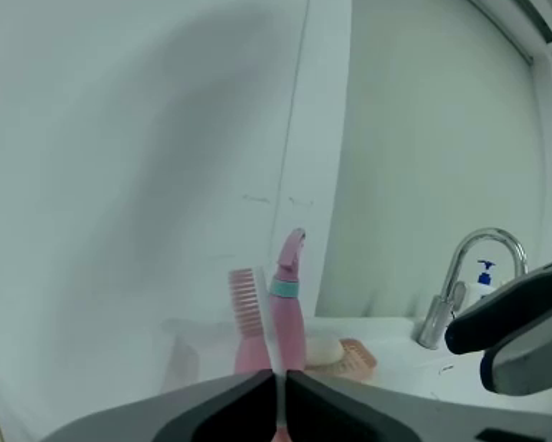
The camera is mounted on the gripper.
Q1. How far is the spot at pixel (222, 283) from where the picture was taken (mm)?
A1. 330 mm

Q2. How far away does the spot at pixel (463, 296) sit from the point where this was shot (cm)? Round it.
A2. 38 cm

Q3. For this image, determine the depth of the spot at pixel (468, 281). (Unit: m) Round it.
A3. 0.41 m

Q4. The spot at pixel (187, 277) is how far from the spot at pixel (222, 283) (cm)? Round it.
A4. 6 cm

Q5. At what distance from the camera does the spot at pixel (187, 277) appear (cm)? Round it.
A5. 32 cm

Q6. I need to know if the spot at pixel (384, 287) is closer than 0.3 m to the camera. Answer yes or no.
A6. no

